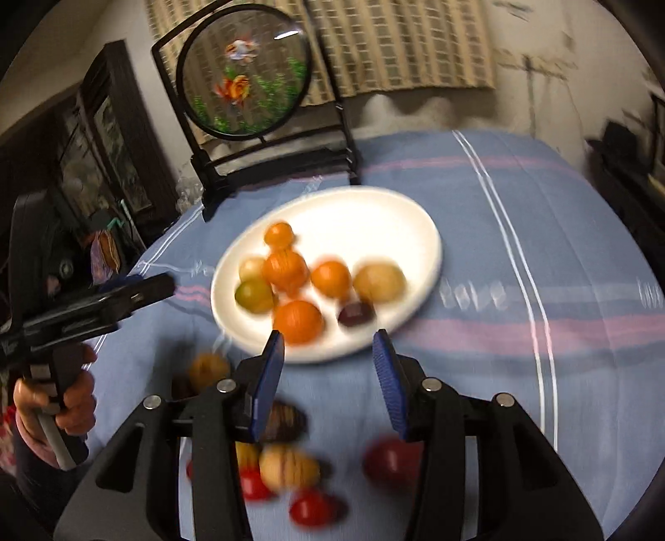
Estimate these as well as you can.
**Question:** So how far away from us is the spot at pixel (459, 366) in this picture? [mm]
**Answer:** 167 millimetres

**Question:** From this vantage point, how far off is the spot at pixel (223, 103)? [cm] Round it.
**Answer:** 40 centimetres

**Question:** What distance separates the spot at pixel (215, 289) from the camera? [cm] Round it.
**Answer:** 27 centimetres

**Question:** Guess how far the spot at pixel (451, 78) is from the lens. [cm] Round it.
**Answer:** 61 centimetres

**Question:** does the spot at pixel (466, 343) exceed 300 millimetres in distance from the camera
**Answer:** No

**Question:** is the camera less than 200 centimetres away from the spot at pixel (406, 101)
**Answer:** Yes

